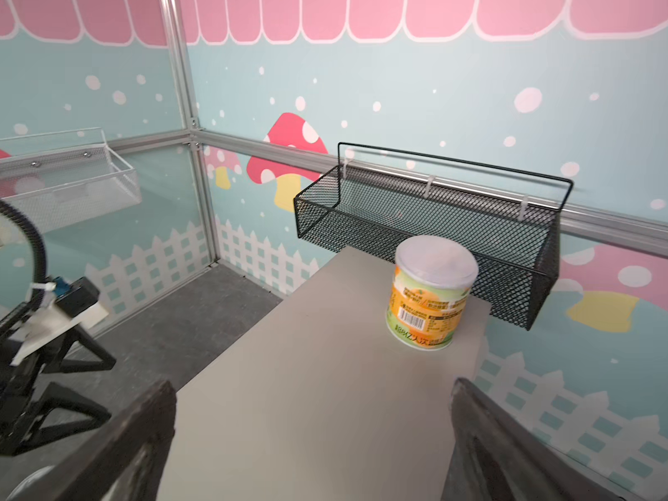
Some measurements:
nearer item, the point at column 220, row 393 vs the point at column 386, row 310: The point at column 220, row 393
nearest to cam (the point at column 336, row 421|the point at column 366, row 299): The point at column 336, row 421
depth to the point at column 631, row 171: 39.0 cm
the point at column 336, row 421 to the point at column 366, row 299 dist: 14.7 cm
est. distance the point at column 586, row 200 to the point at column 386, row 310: 33.4 cm
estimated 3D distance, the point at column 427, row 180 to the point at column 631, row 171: 24.6 cm
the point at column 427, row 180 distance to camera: 49.1 cm
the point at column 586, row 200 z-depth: 42.5 cm
